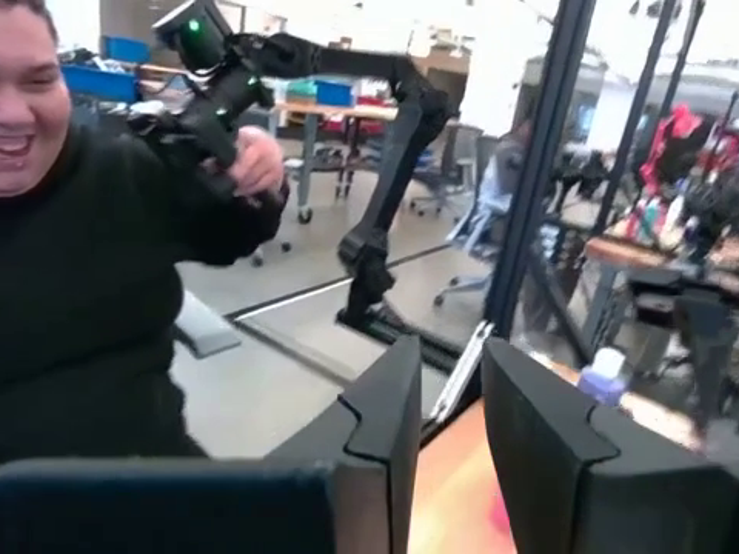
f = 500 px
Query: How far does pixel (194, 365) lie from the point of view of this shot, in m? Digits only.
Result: 2.210
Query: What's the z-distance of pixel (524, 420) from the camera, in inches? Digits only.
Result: 3.1
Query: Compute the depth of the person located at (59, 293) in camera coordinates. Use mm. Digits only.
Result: 502
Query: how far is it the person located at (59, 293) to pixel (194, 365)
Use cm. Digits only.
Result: 180.2
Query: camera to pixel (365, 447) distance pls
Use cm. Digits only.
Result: 6.2
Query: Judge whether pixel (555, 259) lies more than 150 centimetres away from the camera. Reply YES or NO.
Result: YES.
